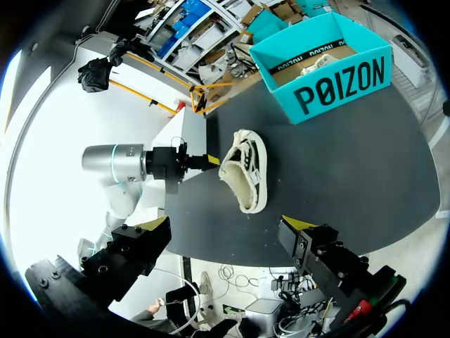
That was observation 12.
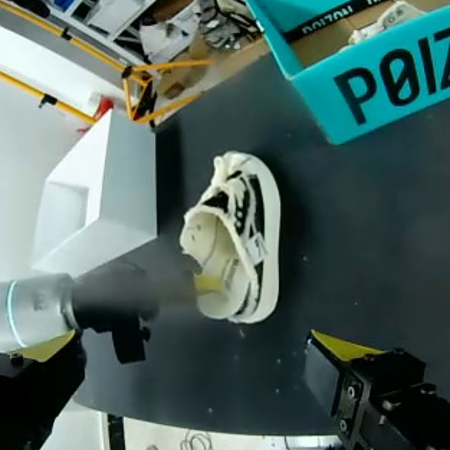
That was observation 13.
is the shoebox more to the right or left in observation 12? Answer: right
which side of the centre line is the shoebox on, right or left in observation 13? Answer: right
